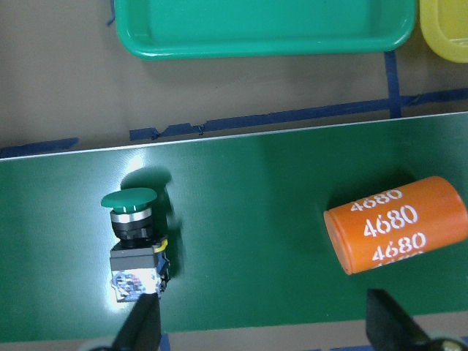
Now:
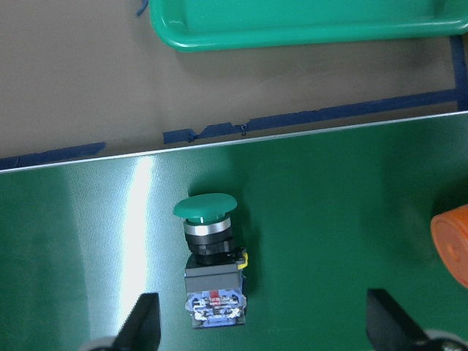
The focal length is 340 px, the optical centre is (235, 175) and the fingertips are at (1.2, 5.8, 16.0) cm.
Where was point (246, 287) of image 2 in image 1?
[168, 267]
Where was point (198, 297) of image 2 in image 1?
[121, 275]
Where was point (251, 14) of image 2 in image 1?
[208, 28]
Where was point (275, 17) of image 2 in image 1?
[229, 31]
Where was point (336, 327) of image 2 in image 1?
[246, 305]
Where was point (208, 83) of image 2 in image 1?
[170, 88]
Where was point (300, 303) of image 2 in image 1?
[215, 283]
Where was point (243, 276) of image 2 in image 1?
[165, 259]
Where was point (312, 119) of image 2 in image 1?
[261, 122]
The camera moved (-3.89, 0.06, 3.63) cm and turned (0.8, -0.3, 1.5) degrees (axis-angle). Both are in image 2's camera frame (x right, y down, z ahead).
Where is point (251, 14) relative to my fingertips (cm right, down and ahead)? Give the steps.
In image 1: (208, 28)
Lens distortion: small
Without the rotation = (208, 28) rotated by (-0.8, 0.3, -1.5) degrees = (206, 34)
Parallax in x = 206 − 251 = -45 px
Pixels from centre = 206 − 235 = -29 px
Depth = (focal length × move right − pixels from centre × move ahead) / parallax = (340 × (-3.89) − (-29) × 3.63) / (-45) = (-1322.6 − (-105.27)) / (-45) = -1217.33 / (-45) = 27.1 cm
Right of the camera = (x − centre x) × depth / focal length = (251 − 235) × 27.1 / 340 = 1.3 cm
Down from the camera = (y − centre y) × depth / focal length = (14 − 175) × 27.1 / 340 = -12.8 cm
From the fingertips = (right, down, depth) − fingertips = (1.3, -12.8, 27.1) − (1.2, 5.8, 16.0) = (0.1, -18.6, 11.1) cm
Between the fingers? no
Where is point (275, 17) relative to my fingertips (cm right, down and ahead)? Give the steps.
In image 1: (229, 31)
Lens distortion: small
Without the rotation = (229, 31) rotated by (-0.8, 0.3, -1.5) degrees = (227, 37)
Parallax in x = 227 − 275 = -48 px
Pixels from centre = 227 − 235 = -8 px
Depth = (focal length × move right − pixels from centre × move ahead) / parallax = (340 × (-3.89) − (-8) × 3.63) / (-48) = (-1322.6 − (-29.04)) / (-48) = -1293.56 / (-48) = 26.9 cm
Right of the camera = (x − centre x) × depth / focal length = (275 − 235) × 26.9 / 340 = 3.2 cm
Down from the camera = (y − centre y) × depth / focal length = (17 − 175) × 26.9 / 340 = -12.5 cm
From the fingertips = (right, down, depth) − fingertips = (3.2, -12.5, 26.9) − (1.2, 5.8, 16.0) = (2.0, -18.3, 10.9) cm
Between the fingers? no
